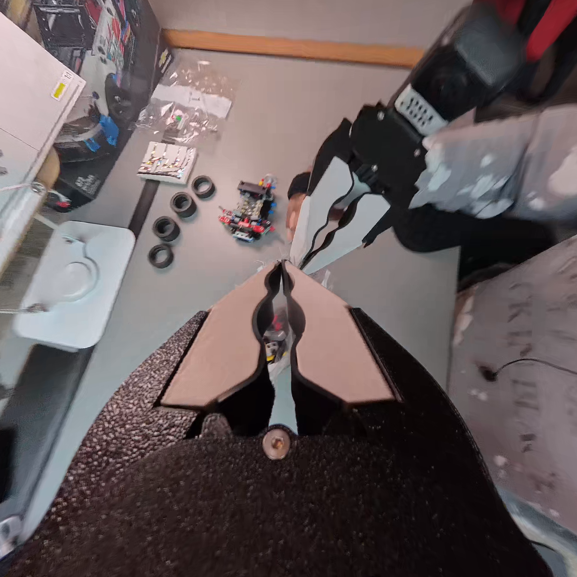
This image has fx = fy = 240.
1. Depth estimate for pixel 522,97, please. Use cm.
Roughly 79.2cm.
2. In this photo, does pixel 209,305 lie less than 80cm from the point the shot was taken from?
Yes.
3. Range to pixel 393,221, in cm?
Roughly 20.9cm.
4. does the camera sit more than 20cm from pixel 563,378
Yes.
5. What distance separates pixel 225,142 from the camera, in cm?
Roughly 49.9cm.
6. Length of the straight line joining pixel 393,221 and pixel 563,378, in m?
Roughly 0.240m.
